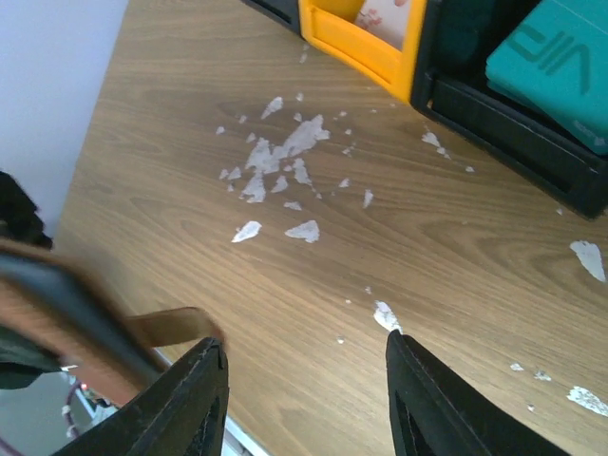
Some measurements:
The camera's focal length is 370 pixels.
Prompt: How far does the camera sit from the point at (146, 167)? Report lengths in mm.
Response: 471 millimetres

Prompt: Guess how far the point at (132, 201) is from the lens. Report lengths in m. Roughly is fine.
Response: 0.48 metres

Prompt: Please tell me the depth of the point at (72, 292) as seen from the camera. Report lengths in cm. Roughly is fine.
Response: 10 centimetres

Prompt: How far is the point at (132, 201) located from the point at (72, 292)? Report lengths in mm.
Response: 409 millimetres

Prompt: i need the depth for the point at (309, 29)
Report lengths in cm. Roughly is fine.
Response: 28 centimetres

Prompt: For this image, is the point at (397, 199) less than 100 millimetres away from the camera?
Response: no

